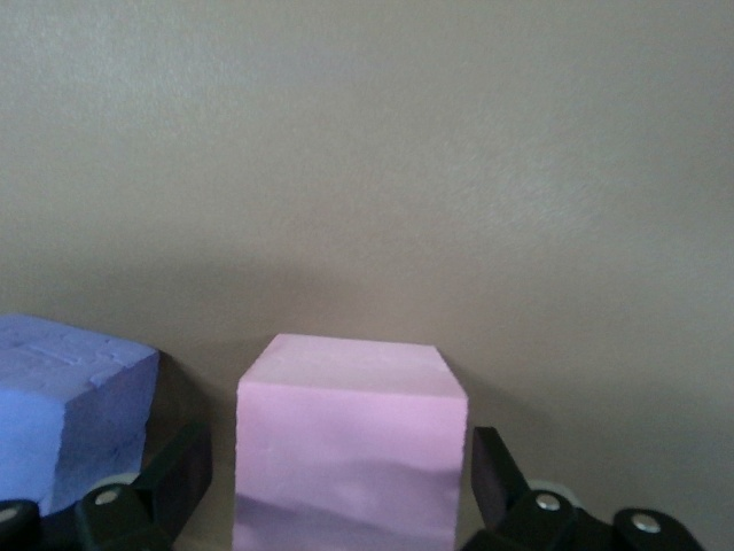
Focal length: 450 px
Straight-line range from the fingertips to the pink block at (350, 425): 5.3 cm.
